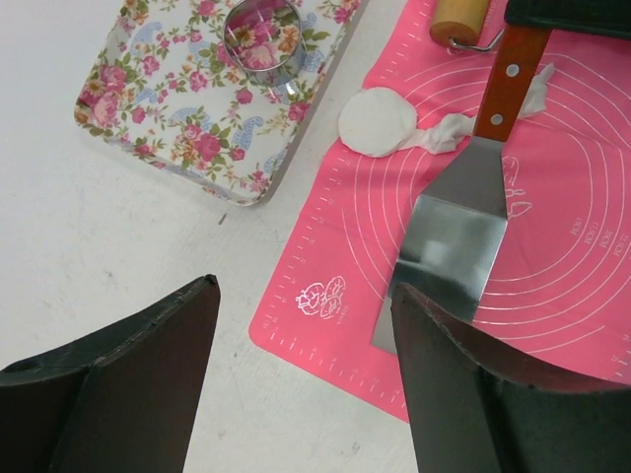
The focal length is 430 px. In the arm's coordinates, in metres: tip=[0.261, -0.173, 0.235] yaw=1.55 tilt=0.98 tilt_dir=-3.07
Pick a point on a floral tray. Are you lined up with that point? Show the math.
Floral tray: pixel (170, 102)
Going straight down, the gripper lands at: (351, 283)
Gap right in the picture: about -0.173 m
Gap up in the picture: about 0.170 m
Picture right, in the arm's axes = (cos(yaw), sin(yaw)) = (cos(1.55), sin(1.55)) = (0.021, 1.000)
Picture up, in the arm's axes = (-sin(yaw), cos(yaw)) = (-1.000, 0.021)
Move = gap right * picture right + gap up * picture up = -0.173 * (0.021, 1.000) + 0.170 * (-1.000, 0.021) = (-0.174, -0.169) m
New position = tip + move = (0.261, -0.173) + (-0.174, -0.169) = (0.087, -0.342) m
Distance to move = sqrt((-0.174)^2 + (-0.169)^2) = 0.243 m
Lined up (within 0.02 m)? 0.243 >= 0.02, so no
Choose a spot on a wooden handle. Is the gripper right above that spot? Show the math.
Wooden handle: pixel (524, 39)
Going straight down, the gripper lands at: (351, 283)
Gap right in the picture: about 0.108 m
Gap up in the picture: about 0.139 m
Picture right, in the arm's axes = (cos(yaw), sin(yaw)) = (cos(1.55), sin(1.55)) = (0.021, 1.000)
Picture up, in the arm's axes = (-sin(yaw), cos(yaw)) = (-1.000, 0.021)
Move = gap right * picture right + gap up * picture up = 0.108 * (0.021, 1.000) + 0.139 * (-1.000, 0.021) = (-0.137, 0.111) m
New position = tip + move = (0.261, -0.173) + (-0.137, 0.111) = (0.124, -0.062) m
Distance to move = sqrt((-0.137)^2 + 0.111^2) = 0.176 m
Lined up (within 0.02 m)? 0.176 >= 0.02, so no
